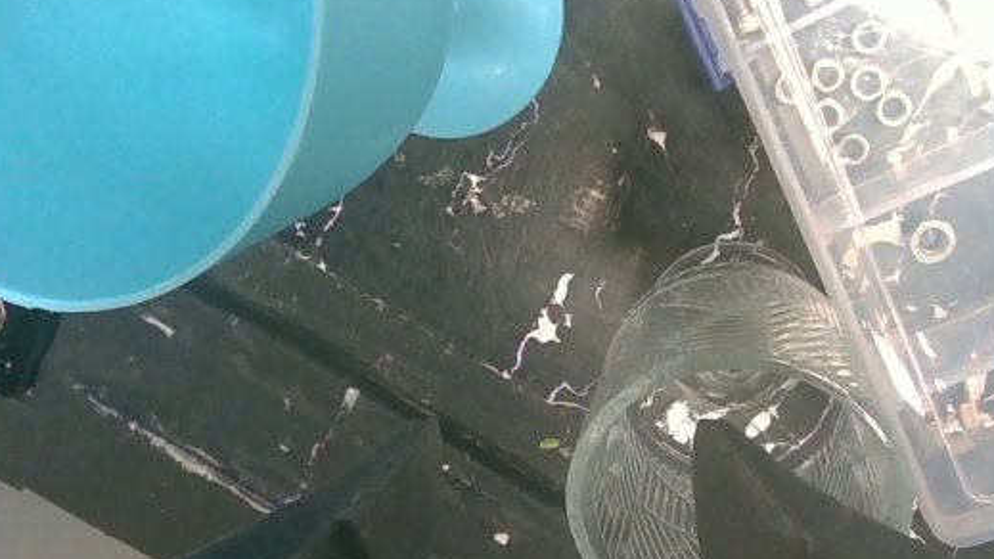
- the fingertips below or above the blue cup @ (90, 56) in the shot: below
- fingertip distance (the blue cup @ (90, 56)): 10.8 cm
